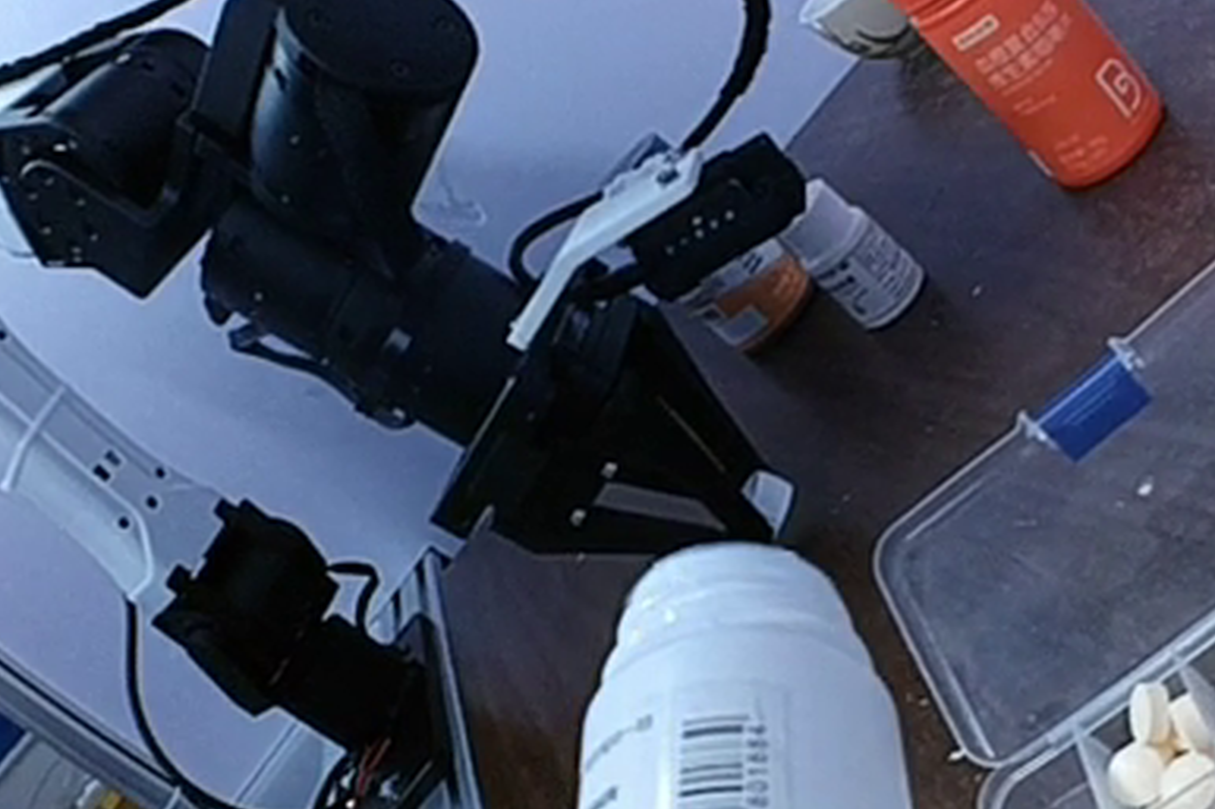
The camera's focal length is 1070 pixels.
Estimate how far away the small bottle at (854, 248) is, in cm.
42.3
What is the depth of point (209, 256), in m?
0.31
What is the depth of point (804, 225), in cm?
41.1
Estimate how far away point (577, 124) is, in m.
0.75
